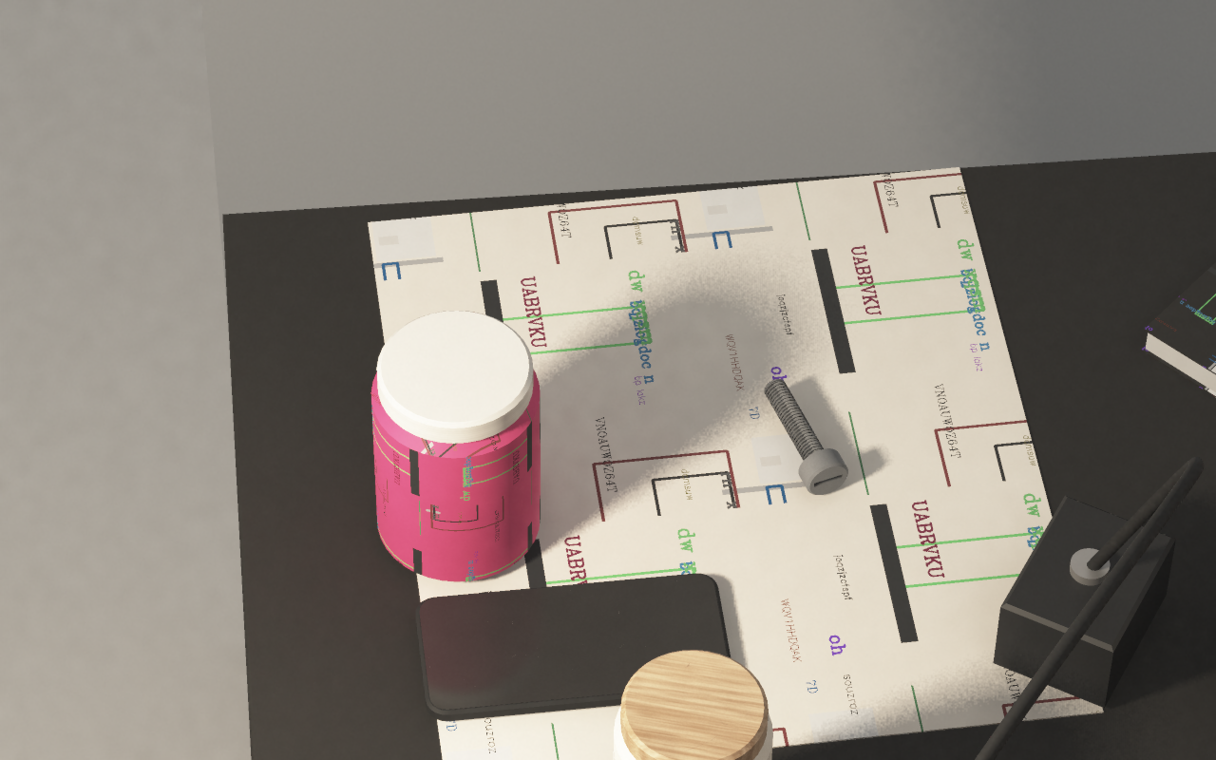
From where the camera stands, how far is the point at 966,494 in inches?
84.96

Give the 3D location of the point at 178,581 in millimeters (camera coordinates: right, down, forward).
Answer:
(-320, 150, 3215)

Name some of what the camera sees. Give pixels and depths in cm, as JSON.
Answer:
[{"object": "jar", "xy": [457, 446], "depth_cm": 203.9}, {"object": "bolt", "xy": [817, 460], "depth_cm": 214.2}]

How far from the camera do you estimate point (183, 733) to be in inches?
122.96

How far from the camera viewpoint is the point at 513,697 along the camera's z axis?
81.17 inches

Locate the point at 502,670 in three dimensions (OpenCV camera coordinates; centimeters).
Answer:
(-5.1, 13.9, 207.2)

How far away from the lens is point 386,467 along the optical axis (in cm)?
207.2

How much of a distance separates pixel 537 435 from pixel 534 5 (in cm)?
66.8

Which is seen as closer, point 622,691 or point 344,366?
point 622,691

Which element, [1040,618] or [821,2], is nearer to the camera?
[1040,618]

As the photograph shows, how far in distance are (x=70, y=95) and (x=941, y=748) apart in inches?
65.25

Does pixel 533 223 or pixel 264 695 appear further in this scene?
pixel 533 223

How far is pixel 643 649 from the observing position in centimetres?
208.2

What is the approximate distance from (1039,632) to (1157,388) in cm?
20.7

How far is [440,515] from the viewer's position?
2073 millimetres

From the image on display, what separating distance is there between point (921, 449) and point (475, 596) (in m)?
0.245

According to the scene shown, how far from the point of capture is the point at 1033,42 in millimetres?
2757

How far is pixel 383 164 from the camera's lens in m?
2.784
